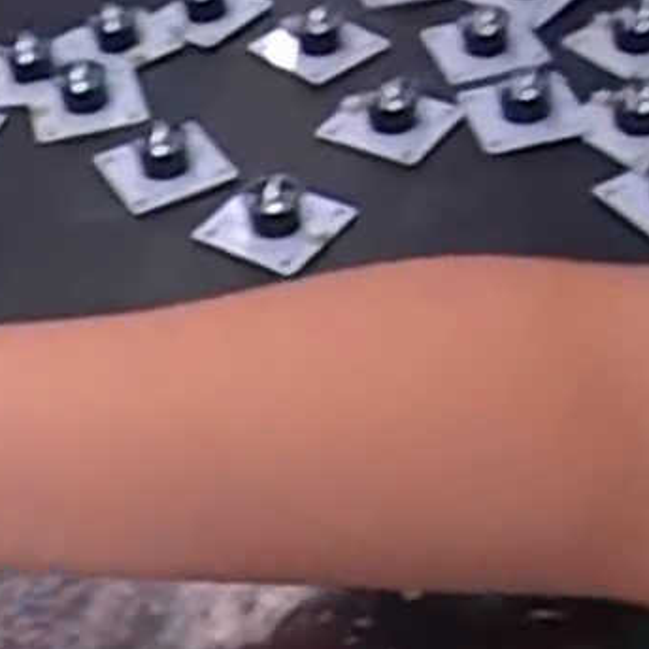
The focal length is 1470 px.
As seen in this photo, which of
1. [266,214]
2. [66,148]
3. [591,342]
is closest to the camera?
[591,342]

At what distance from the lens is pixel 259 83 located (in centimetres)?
61.7

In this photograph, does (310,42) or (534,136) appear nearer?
(534,136)

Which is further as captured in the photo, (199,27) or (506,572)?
(199,27)

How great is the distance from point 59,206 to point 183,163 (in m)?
0.050

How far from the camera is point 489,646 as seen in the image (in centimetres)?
40.9

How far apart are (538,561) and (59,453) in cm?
11.8

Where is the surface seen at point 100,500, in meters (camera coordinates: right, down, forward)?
(-0.053, 0.042, 0.350)

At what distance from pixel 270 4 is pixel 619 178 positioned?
198 millimetres

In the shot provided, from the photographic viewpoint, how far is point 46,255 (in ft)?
1.776

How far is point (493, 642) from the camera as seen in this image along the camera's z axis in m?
0.410

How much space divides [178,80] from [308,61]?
57 millimetres

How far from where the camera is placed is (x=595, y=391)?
33.9 centimetres

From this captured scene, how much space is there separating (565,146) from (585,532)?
0.248m

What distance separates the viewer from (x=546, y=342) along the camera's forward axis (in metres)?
0.341

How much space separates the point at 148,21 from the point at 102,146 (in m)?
0.092

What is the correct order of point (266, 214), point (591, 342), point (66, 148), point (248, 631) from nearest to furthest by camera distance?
point (591, 342), point (248, 631), point (266, 214), point (66, 148)

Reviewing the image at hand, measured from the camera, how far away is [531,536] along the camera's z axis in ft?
1.160

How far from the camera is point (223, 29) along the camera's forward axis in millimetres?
646

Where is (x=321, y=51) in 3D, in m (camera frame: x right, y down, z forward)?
(-0.001, -0.117, 0.629)

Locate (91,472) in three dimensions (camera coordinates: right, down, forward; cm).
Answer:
(-5.5, 3.5, 34.6)

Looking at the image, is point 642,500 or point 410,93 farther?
point 410,93

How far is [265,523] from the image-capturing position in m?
0.355
